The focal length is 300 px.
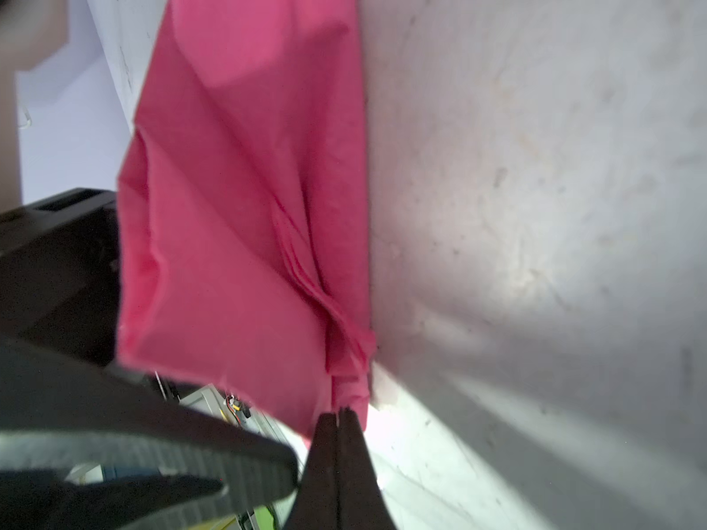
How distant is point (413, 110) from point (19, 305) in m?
0.107

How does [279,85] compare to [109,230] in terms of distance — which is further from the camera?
[109,230]

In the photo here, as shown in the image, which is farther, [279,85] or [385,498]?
[385,498]

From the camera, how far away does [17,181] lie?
0.085 m

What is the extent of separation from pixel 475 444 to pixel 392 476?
61 mm

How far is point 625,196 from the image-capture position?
1.79 inches

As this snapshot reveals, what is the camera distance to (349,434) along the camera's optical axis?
0.081 metres

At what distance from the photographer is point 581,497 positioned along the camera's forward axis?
0.068 meters

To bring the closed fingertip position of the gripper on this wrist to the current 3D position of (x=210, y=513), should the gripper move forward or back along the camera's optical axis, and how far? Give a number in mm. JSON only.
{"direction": "back", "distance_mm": 30}

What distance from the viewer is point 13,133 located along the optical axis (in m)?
0.076

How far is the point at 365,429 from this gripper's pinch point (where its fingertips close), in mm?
37

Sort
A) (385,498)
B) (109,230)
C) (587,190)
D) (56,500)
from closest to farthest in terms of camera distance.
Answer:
(587,190), (56,500), (109,230), (385,498)

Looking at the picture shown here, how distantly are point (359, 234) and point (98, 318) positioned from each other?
0.097 m

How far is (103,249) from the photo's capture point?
0.314 ft

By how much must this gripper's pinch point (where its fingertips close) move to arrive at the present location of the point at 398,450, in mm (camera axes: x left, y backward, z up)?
(-24, -25, -21)

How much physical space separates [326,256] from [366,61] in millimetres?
50

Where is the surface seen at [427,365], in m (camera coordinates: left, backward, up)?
(-0.022, -0.091, -0.028)

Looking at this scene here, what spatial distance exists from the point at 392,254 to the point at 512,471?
0.197ft

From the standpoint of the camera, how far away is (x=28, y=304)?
0.241 ft

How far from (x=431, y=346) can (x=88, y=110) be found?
0.643 m

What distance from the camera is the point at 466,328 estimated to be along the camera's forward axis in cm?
7.6

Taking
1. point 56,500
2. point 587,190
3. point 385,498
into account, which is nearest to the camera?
point 587,190

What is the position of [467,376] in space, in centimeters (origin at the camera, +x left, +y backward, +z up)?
(-3.0, -8.1, -2.7)

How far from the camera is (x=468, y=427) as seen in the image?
0.087 m

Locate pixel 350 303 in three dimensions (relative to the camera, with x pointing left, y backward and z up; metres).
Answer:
(0.001, -0.098, -0.012)

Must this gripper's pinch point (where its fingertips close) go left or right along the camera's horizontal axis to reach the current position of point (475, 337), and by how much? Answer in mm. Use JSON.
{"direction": "right", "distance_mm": 36}

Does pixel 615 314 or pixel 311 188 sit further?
pixel 311 188
